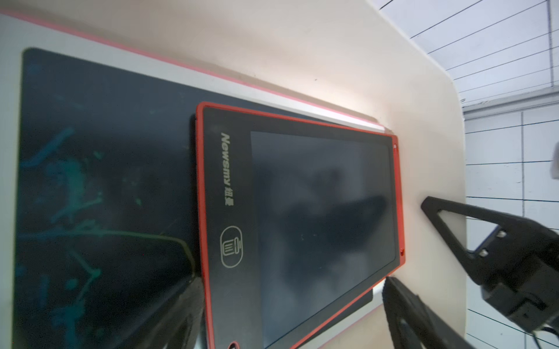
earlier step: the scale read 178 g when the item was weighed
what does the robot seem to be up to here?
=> it looks like it's handling a small writing tablet that's on top of a bigger one, maybe picking it up or setting it down.
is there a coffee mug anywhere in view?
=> no, there's no coffee mug in view.
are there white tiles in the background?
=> yes, off to the right
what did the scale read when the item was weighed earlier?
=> it read 178 g.
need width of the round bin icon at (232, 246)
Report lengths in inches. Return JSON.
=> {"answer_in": 0.5}
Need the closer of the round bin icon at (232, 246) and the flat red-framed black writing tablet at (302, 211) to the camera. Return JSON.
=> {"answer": "round bin icon"}
